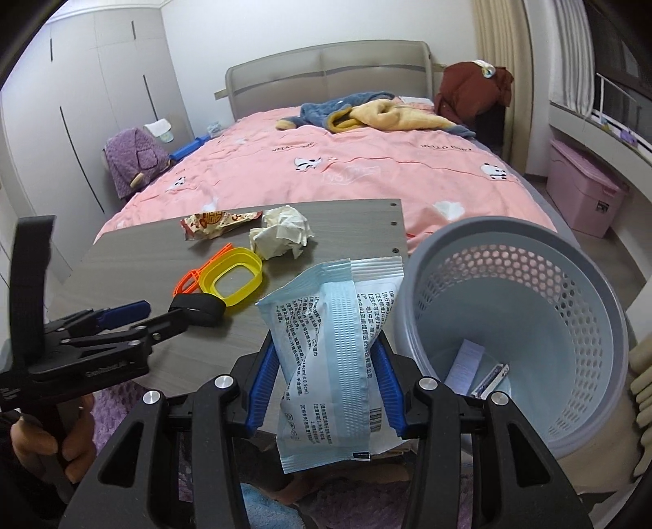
Pixel 173,221 and pixel 289,389 differ in depth, and the closer of them is pixel 289,389.
Comparing pixel 496,114 and pixel 373,217, the smaller distance from the camera belongs to pixel 373,217.
Between pixel 539,253 and pixel 257,92, the lens is nearest to pixel 539,253.
A string stretched from pixel 289,389 to pixel 496,114 would measure 1.694 m.
Relative to the camera, pixel 323,436 sits at a depth of 0.095 m.
